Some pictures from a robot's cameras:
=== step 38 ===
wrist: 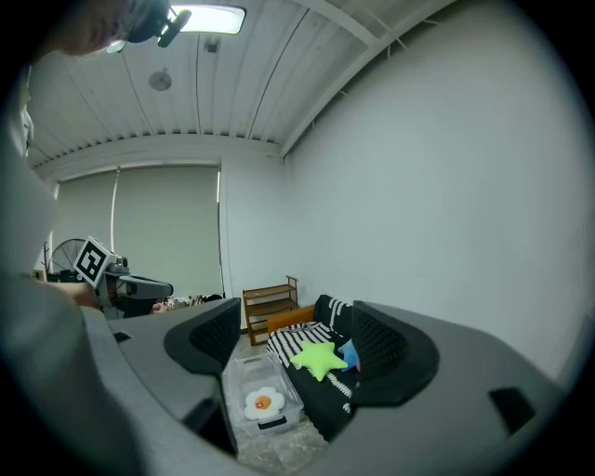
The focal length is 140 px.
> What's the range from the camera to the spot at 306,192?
~185 centimeters
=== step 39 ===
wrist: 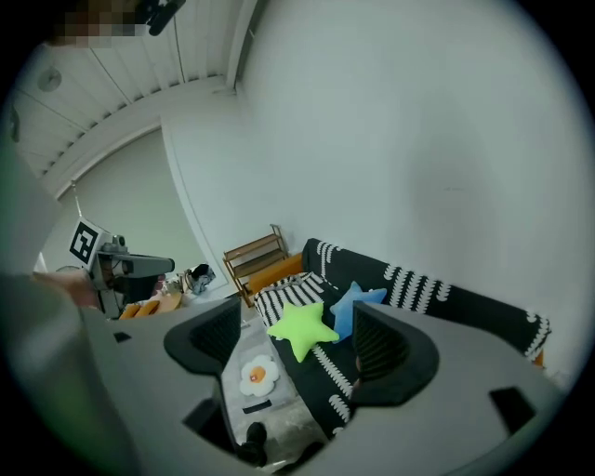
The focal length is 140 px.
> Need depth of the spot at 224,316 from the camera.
~7 centimeters
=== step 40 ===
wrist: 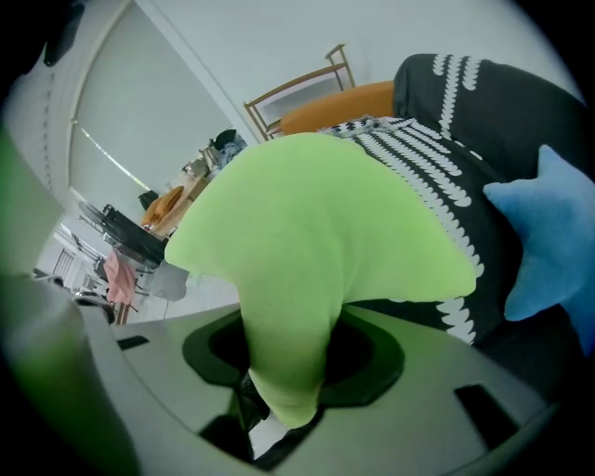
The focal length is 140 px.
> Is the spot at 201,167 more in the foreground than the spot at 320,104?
no
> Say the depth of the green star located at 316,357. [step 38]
~77 centimeters
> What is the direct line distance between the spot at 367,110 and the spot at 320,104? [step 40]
~20 centimeters
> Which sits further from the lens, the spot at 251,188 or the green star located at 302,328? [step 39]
the spot at 251,188
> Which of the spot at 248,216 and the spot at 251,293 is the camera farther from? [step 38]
the spot at 248,216
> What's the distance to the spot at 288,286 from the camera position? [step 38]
~197 centimeters
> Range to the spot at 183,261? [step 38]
~162 centimeters
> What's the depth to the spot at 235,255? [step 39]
~143 centimeters
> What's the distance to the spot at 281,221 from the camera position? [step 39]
~171 centimeters
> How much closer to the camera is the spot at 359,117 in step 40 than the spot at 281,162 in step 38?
181 centimeters
